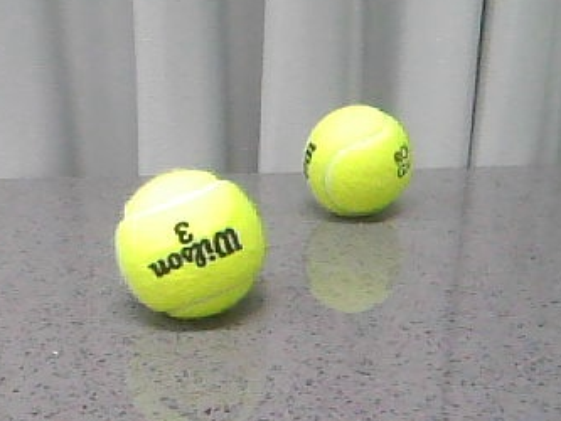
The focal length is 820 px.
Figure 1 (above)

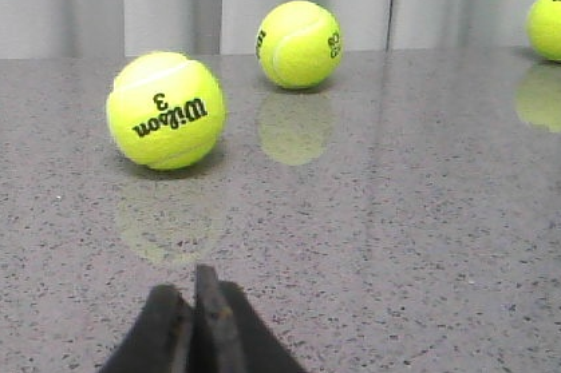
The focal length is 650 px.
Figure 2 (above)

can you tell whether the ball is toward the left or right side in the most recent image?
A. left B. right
A. left
